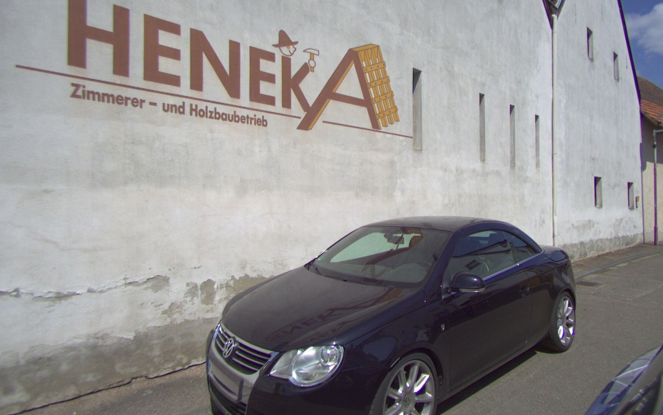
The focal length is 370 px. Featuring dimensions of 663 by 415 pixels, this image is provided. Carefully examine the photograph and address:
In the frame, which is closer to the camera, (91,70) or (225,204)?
(91,70)

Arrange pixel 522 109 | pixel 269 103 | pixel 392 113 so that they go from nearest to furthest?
pixel 269 103 → pixel 392 113 → pixel 522 109

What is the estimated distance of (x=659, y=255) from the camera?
443 inches

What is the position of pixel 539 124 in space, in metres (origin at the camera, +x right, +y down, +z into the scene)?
(4.88, -1.88, 8.60)

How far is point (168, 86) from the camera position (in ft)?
11.3

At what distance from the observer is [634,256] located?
10908mm

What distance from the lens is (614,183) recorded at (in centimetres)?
1218

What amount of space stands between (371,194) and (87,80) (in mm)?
3382

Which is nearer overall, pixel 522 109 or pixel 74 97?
pixel 74 97

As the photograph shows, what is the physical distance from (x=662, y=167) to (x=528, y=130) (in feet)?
40.0

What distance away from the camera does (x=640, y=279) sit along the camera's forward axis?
759cm

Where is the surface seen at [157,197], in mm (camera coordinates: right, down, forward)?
(-1582, -92, 3323)

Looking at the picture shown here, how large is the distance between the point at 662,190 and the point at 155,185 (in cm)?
1973

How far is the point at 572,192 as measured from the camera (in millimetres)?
9729

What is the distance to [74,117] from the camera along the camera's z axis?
9.71 feet

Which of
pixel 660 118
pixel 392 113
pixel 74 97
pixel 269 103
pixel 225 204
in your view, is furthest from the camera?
pixel 660 118

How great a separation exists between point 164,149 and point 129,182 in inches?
16.8

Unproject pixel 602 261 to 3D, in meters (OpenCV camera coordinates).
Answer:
(7.23, 1.38, 9.89)

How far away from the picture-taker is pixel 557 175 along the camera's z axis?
29.5 ft

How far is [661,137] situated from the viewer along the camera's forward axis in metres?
15.5

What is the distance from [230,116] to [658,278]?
8918 millimetres

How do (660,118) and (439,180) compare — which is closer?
(439,180)

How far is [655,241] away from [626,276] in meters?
9.86
